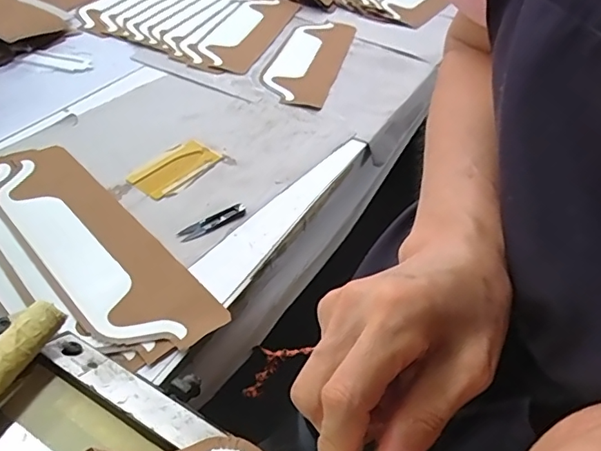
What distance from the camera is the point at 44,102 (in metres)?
0.81

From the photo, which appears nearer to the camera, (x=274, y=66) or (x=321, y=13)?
(x=274, y=66)

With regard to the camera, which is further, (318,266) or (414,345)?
(318,266)

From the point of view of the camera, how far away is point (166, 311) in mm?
543

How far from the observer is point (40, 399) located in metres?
0.33

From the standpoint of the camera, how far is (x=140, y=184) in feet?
2.28

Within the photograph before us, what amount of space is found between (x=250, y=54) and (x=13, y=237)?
648mm

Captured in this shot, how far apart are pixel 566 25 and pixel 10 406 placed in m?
0.38

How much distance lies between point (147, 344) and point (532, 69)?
1.369 feet

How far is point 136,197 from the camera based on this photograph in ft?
2.21

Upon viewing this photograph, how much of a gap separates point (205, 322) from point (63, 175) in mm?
340

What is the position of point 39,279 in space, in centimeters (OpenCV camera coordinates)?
(-31.0, 6.4, 56.4)

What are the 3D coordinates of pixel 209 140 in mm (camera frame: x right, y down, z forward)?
(-148, -137, 805)

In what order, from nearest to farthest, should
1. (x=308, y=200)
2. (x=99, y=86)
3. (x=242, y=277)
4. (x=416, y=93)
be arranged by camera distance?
(x=242, y=277)
(x=308, y=200)
(x=99, y=86)
(x=416, y=93)

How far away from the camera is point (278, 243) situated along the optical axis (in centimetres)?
65.1

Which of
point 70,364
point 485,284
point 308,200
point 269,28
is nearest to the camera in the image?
point 485,284

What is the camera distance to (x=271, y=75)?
1.00 m

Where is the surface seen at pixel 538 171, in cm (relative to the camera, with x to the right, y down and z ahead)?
(10.6, -2.4, 24.2)

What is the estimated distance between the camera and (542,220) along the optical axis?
24.0 centimetres

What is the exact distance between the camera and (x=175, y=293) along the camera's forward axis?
563 millimetres

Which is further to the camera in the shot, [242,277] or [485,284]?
[242,277]

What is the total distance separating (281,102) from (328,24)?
1.432 feet

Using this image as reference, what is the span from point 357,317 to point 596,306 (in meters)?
0.10
